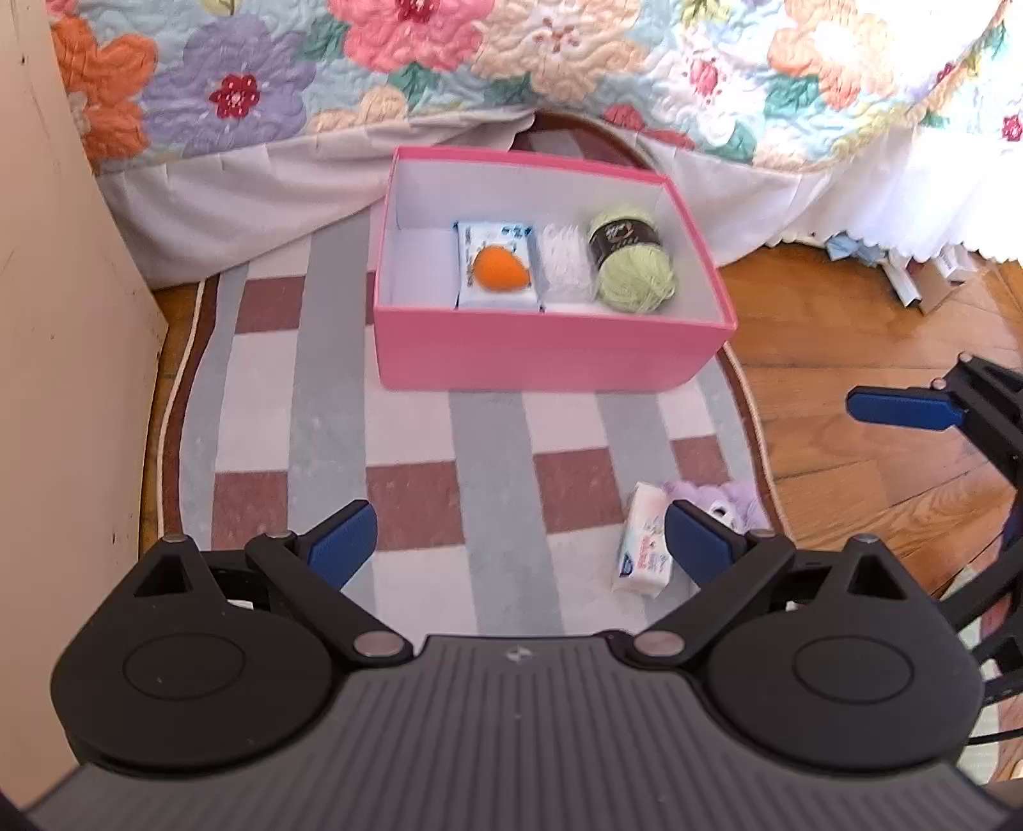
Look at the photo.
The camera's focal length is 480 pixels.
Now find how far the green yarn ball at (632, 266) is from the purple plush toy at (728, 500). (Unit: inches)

9.0 inches

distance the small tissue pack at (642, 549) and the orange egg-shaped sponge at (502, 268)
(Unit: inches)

10.5 inches

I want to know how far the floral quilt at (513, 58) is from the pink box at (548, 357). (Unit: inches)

11.2 inches

